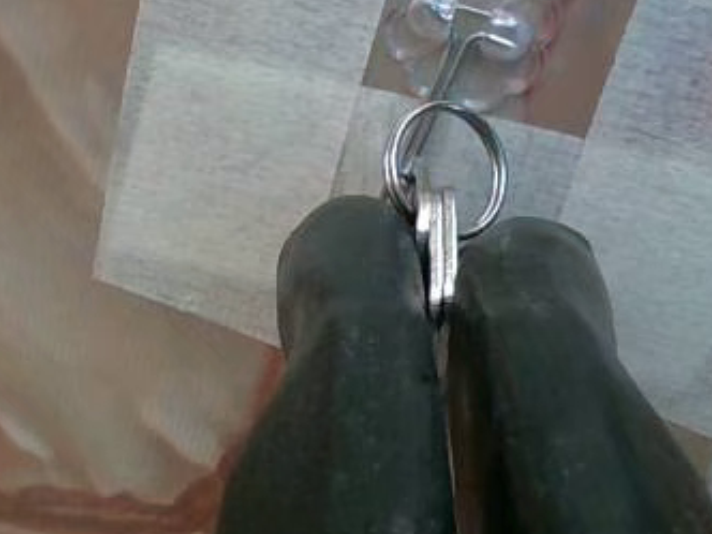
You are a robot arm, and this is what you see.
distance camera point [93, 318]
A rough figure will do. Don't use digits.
Fourteen centimetres.
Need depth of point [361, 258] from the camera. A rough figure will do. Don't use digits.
Ten centimetres.
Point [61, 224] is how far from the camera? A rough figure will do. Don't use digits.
Thirteen centimetres.
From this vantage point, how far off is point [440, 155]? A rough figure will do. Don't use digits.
Twelve centimetres.
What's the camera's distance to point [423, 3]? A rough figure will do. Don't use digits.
Eleven centimetres.
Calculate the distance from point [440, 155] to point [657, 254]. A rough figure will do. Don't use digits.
Three centimetres.
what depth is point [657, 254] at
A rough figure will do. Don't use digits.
Twelve centimetres.
